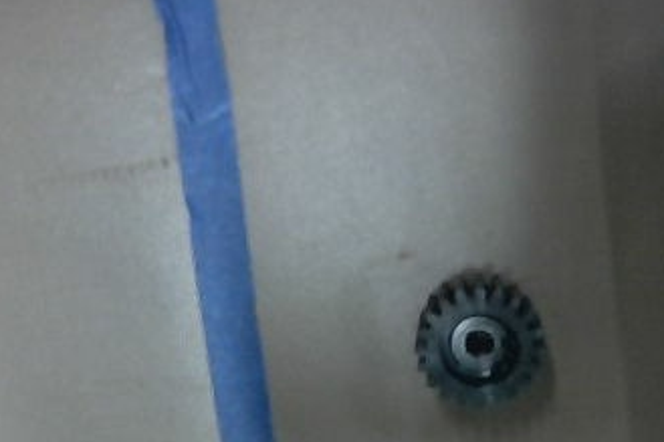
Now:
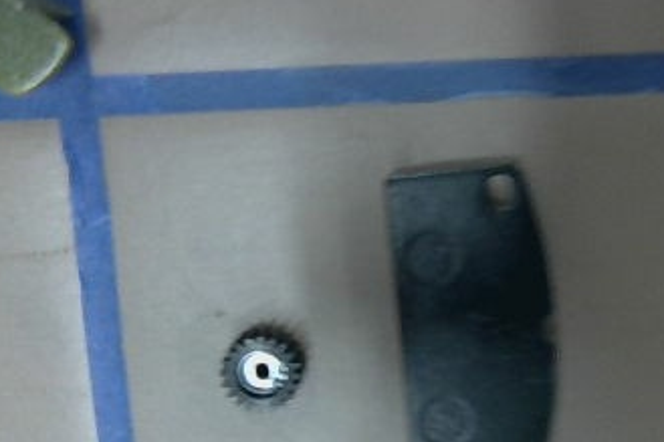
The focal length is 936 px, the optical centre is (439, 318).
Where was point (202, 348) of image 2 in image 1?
[379, 310]
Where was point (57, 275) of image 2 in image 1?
[153, 204]
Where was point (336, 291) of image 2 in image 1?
[587, 214]
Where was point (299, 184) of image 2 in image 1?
[533, 39]
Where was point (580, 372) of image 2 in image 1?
out of view
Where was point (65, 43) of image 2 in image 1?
out of view
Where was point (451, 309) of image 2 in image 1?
out of view
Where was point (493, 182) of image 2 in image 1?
out of view
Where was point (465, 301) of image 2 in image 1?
out of view
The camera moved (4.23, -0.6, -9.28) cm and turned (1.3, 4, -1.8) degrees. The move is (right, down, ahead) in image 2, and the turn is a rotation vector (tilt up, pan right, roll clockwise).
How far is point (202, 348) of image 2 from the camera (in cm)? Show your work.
Match in image 1: (379, 310)
Lens distortion: small
Corrected for the turn = (379, 310) rotated by (-1.3, -4, 1.8) degrees = (313, 328)
Parallax in x = 313 − 202 = 111 px
Pixels from centre = 313 − 439 = -126 px
Depth = (focal length × move right − pixels from centre × move ahead) ÷ parallax = (936 × 4.23 − (-126) × (-9.28)) ÷ 111 = (3959.28 − 1169.28) ÷ 111 = 2790 ÷ 111 = 25.1 cm
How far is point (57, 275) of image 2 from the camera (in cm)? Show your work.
Match in image 1: (153, 204)
Lens distortion: small
Corrected for the turn = (153, 204) rotated by (-1.3, -4, 1.8) degrees = (84, 213)
Parallax in y = 213 − 275 = -62 px
Pixels from centre = 213 − 318 = -105 px
Depth = (focal length × move down − pixels from centre × move ahead) ÷ parallax = (936 × (-0.6) − (-105) × (-9.28)) ÷ (-62) = (-561.6 − 974.4) ÷ (-62) = -1536 ÷ (-62) = 24.8 cm
